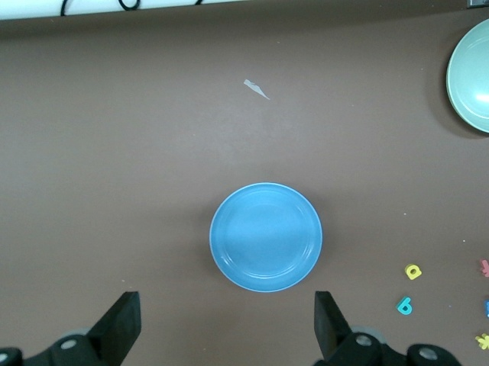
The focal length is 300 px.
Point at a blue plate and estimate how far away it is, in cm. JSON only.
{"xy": [265, 238], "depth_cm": 53.8}
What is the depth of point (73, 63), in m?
0.520
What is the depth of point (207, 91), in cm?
52.4
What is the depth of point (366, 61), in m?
0.519
